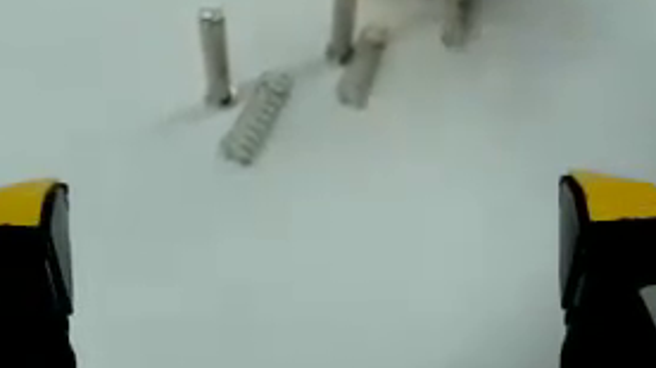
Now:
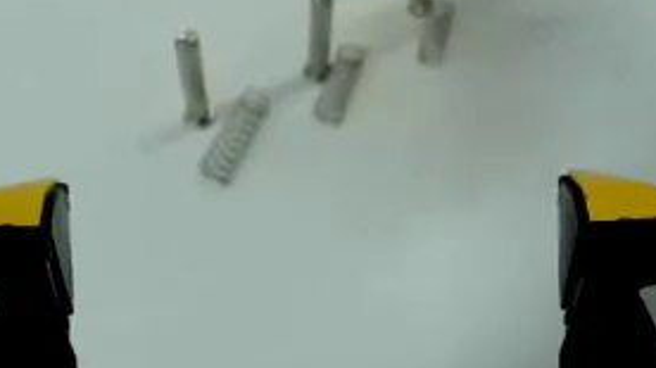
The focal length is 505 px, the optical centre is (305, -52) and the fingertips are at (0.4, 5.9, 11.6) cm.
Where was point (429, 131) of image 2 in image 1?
[451, 116]
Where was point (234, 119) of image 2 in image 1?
[255, 100]
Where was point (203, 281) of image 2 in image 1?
[222, 265]
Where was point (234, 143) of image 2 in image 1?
[256, 124]
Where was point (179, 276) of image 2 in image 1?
[198, 260]
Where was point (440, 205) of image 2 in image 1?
[461, 191]
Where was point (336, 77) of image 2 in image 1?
[359, 59]
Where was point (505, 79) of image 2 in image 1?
[525, 66]
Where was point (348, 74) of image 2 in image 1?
[371, 56]
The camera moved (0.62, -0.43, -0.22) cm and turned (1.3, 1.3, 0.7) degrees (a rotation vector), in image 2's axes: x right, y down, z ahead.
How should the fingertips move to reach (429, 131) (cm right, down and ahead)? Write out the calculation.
In image 1: (451, 116)
Lens distortion: too large to triangulate
Depth by eye ≈ 24.9 cm
Right of the camera ≈ 6.5 cm
Down from the camera ≈ 9.7 cm
Offset = (right, down, depth) - fingertips = (6.5, 9.7, 24.9) - (0.4, 5.9, 11.6) = (6.1, 3.8, 13.3) cm
Between the fingers? no
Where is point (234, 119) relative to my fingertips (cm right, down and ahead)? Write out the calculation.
In image 1: (255, 100)
Lens distortion: too large to triangulate
Depth by eye ≈ 25.1 cm
Right of the camera ≈ -3.7 cm
Down from the camera ≈ 8.9 cm
Offset = (right, down, depth) - fingertips = (-3.7, 8.9, 25.1) - (0.4, 5.9, 11.6) = (-4.1, 3.0, 13.5) cm
Between the fingers? no
